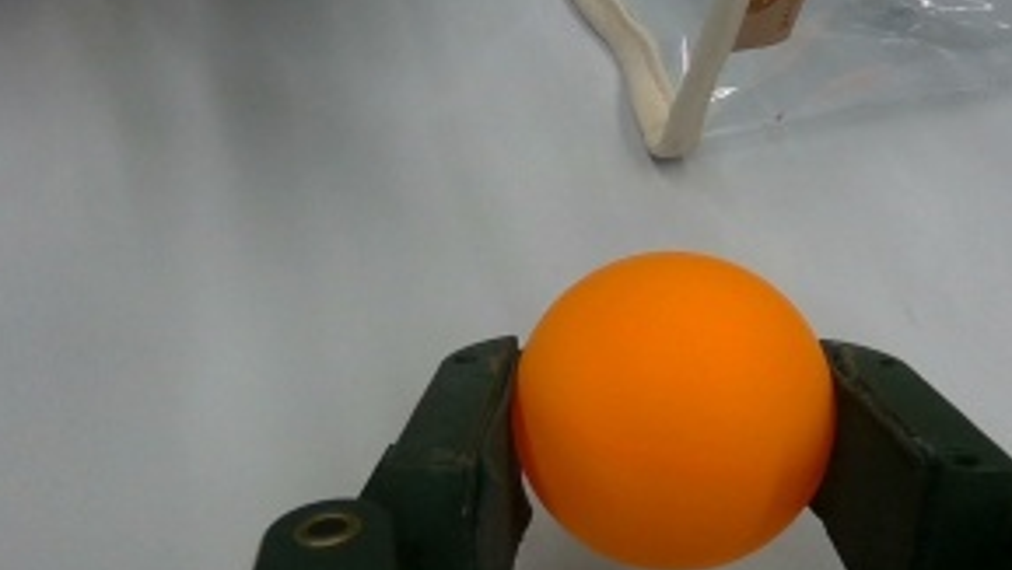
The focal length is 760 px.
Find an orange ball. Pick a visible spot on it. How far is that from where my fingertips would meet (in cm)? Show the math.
Where the fingertips would meet: at (664, 413), depth ≈ 11.2 cm
Orange ball: at (674, 417), depth ≈ 7.2 cm
Forward = object depth − fingertip depth = 7.2 − 11.2 = -4.0 cm
Right of the fingertips ≈ -0.2 cm
Down from the fingertips ≈ -0.3 cm
Straight-line distance = √(forward² + right² + down²) = √((-4.0)² + (-0.2)² + (-0.3)²) = 4.0 cm
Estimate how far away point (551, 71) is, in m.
0.194
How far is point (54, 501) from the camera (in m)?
0.133
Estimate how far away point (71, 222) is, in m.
0.160
